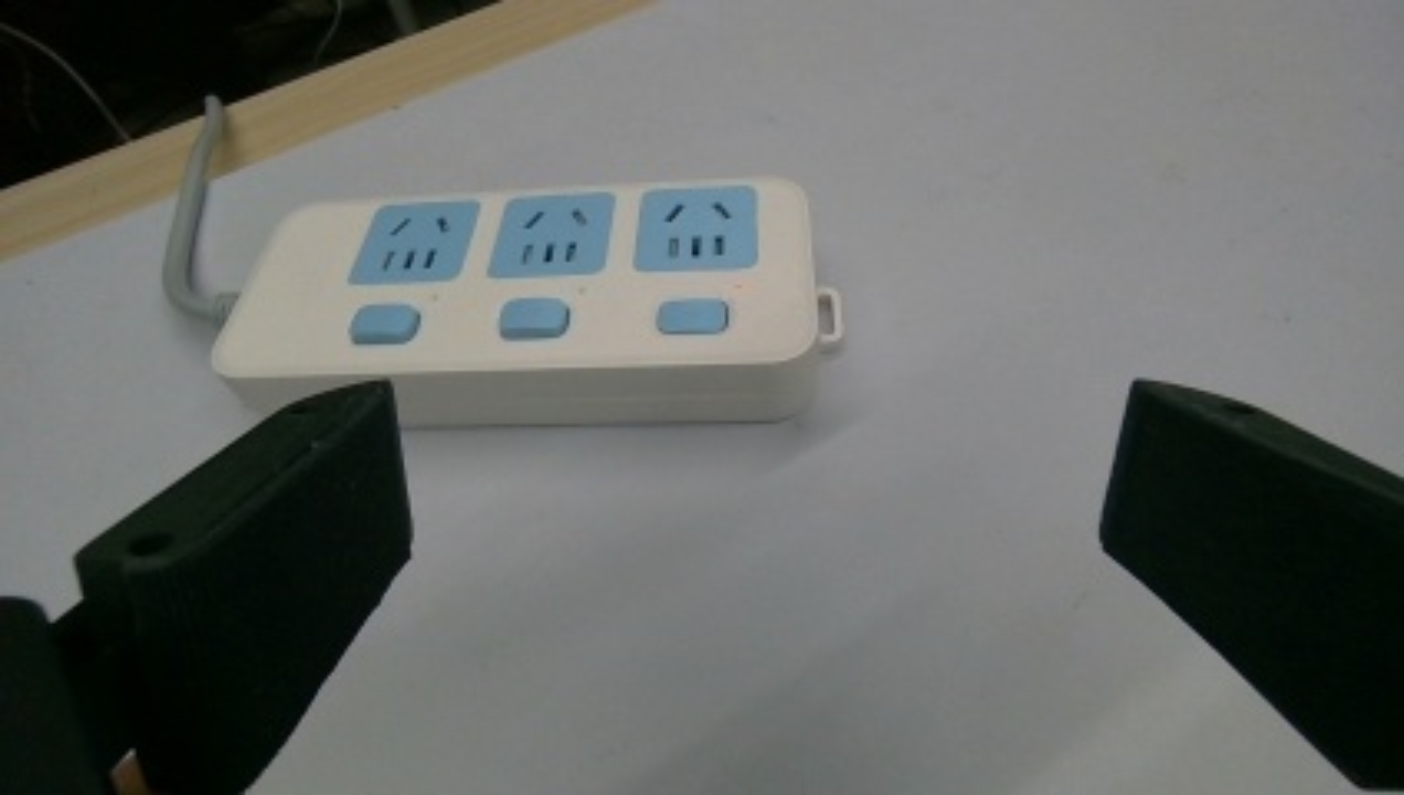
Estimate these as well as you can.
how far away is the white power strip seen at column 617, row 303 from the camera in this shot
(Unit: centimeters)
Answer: 19.1 centimeters.
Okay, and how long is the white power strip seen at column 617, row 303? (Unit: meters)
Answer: 0.175 meters.
